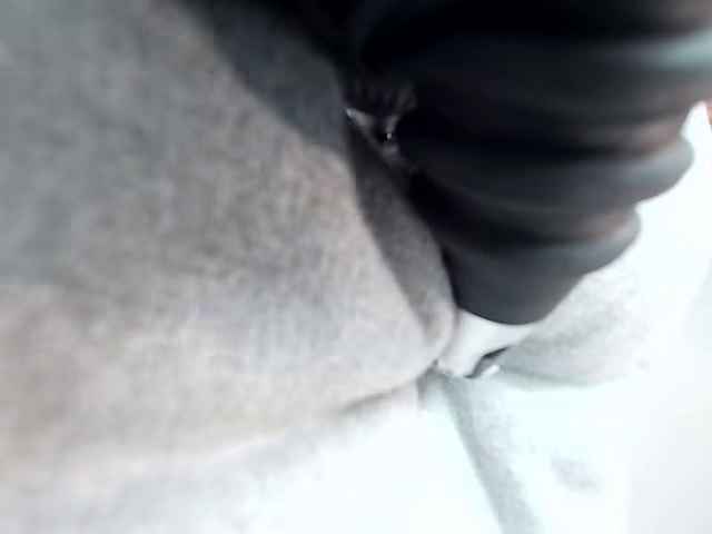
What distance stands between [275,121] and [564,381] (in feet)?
0.314

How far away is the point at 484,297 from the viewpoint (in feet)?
0.227

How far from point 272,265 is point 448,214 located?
1.36 inches

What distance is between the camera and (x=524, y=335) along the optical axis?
0.076m

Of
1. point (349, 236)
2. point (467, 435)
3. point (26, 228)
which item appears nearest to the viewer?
point (26, 228)

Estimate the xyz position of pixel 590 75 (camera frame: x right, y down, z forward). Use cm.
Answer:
(2.6, -2.3, 3.9)

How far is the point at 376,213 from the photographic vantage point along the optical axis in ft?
0.218

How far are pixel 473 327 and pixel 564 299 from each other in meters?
0.020

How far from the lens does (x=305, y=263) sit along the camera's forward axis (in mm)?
62

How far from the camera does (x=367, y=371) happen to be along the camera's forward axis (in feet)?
0.230

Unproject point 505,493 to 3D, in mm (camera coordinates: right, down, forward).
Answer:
(41, 63, 98)

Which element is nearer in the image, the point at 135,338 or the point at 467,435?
the point at 135,338

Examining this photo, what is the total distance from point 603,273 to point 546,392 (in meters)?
0.037

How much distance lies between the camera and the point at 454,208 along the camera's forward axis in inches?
2.49

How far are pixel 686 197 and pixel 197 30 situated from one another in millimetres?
122

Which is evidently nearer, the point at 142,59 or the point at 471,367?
the point at 142,59

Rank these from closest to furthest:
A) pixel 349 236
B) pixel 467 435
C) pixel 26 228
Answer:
pixel 26 228 → pixel 349 236 → pixel 467 435

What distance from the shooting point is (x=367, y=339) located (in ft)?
0.225

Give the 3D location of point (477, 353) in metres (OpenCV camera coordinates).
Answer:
(0.026, 0.017, 0.077)

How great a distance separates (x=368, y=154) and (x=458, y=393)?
0.224 ft

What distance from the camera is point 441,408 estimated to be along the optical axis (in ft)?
0.312

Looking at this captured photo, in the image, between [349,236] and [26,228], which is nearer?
[26,228]

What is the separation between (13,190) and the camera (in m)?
0.043
